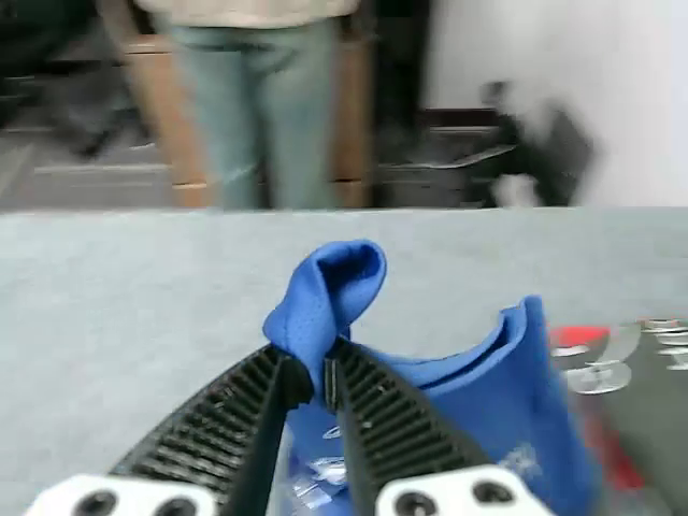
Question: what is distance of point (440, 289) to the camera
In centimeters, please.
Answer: 51.4 centimeters.

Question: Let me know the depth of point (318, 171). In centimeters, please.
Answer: 111.7 centimeters.

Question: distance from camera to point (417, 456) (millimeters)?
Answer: 84 millimeters.

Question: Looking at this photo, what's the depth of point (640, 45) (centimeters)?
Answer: 99.7 centimeters.

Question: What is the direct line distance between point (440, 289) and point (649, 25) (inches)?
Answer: 33.3 inches.

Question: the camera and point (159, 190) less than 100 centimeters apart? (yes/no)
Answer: No.

